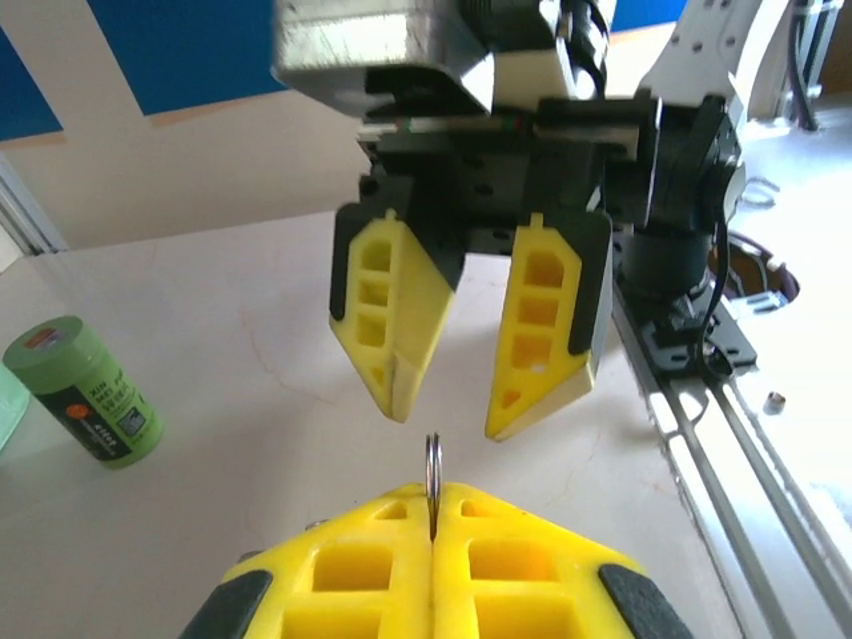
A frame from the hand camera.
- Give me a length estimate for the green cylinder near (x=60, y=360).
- The estimate for the length of the green cylinder near (x=60, y=360) is 114 mm.
